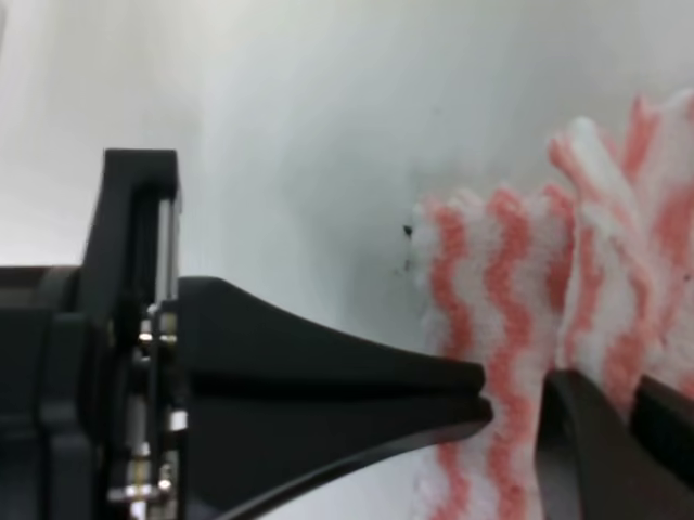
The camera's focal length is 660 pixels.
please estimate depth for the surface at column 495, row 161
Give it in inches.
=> 6.4
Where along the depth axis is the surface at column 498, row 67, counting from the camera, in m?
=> 0.160
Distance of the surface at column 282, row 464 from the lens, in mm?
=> 115
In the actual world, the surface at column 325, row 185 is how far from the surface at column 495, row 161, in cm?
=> 4.7
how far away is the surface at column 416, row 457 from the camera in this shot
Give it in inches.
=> 6.8
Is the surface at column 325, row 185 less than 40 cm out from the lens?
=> yes
